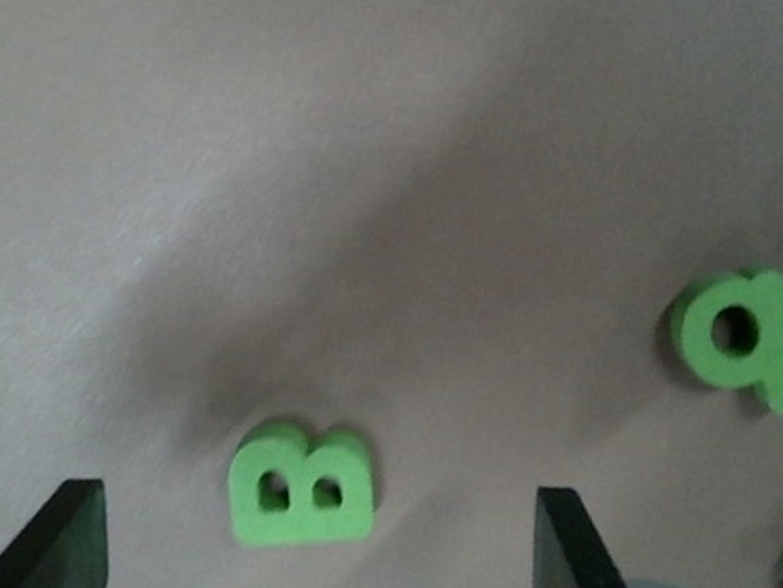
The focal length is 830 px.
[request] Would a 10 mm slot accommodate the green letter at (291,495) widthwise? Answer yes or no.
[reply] No.
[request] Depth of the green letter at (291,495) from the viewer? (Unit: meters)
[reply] 0.181 m.
